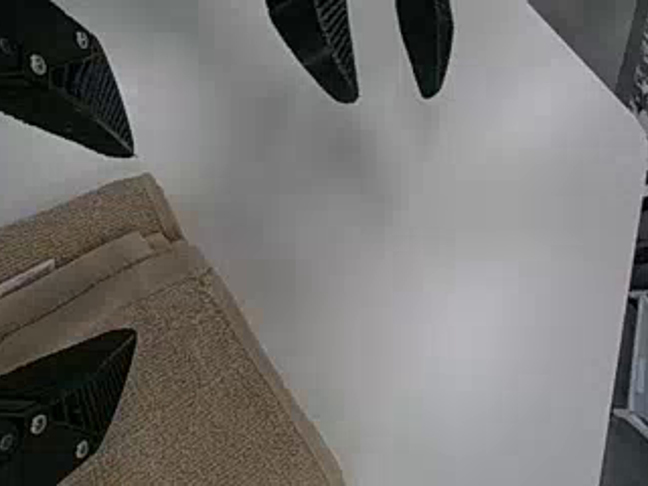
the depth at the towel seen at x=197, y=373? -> about 22.2 centimetres
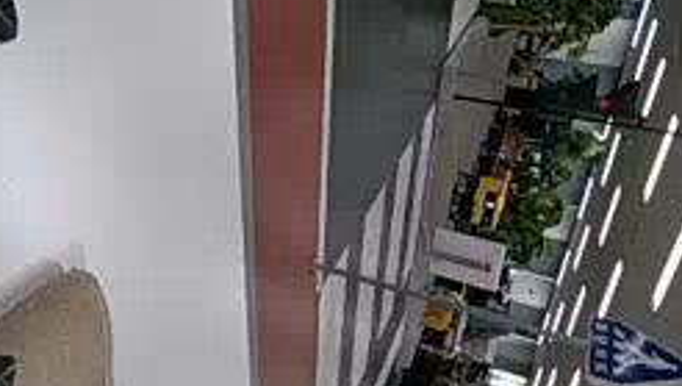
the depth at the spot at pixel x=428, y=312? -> about 896.4 centimetres
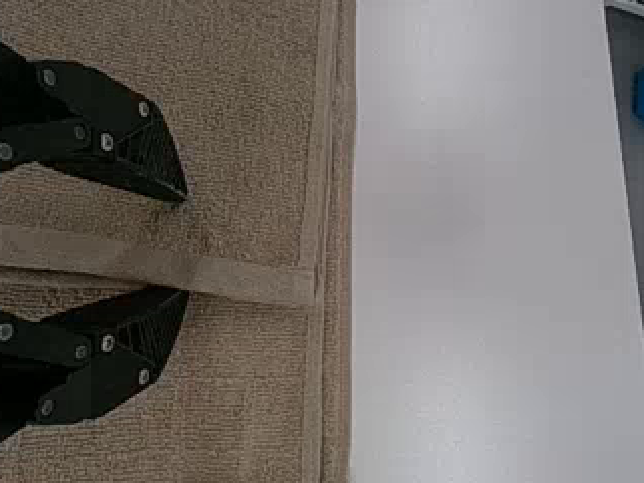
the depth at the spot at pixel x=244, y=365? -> about 20.6 centimetres
